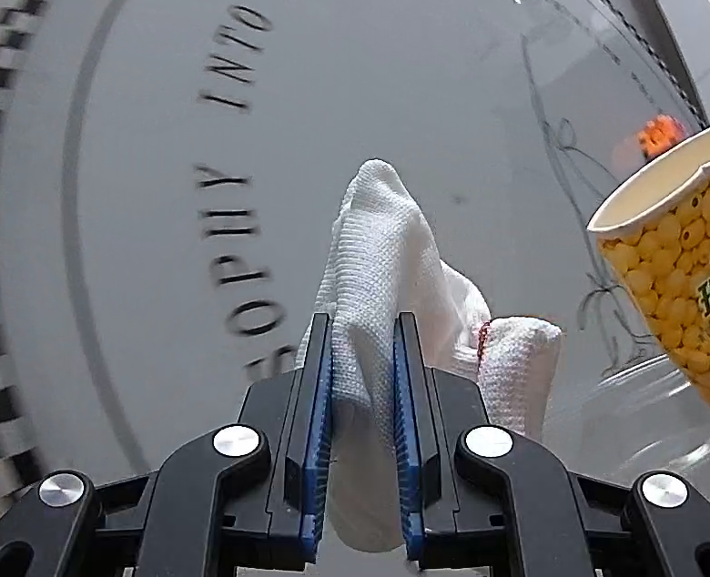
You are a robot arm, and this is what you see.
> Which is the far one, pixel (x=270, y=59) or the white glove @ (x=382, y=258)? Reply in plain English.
Pixel (x=270, y=59), it's more distant.
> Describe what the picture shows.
A black gripper with blue-lined jaws holds a piece of white knitted fabric over a glossy grey surface with dark lettering, with a yellow patterned paper cup and a small orange object to the right.
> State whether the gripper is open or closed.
Partly open, around white fabric
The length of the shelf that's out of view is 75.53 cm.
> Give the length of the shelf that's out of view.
75.53 cm
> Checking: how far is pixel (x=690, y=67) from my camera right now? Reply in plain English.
Close to 142.4cm.
